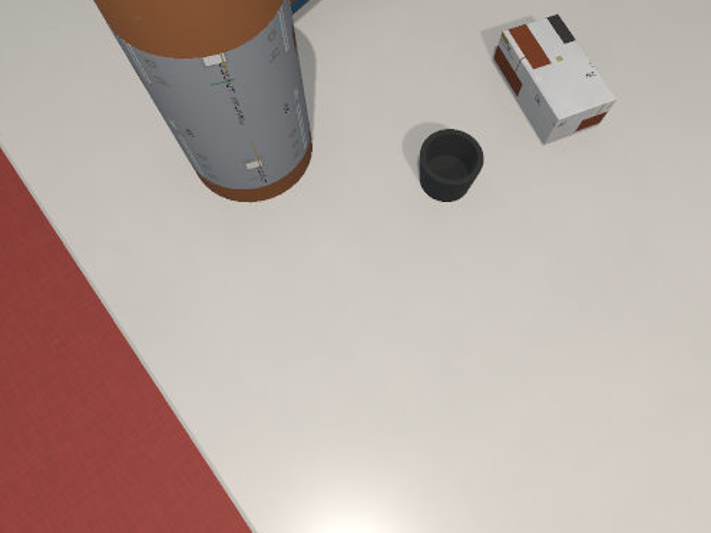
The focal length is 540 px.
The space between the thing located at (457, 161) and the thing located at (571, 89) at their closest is 1.7 inches.
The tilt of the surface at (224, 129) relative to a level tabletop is 90 deg.
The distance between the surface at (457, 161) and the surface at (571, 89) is 2.7 inches.
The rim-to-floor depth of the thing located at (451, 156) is 0.7 inches.
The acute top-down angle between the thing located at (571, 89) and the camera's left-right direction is 68 deg.
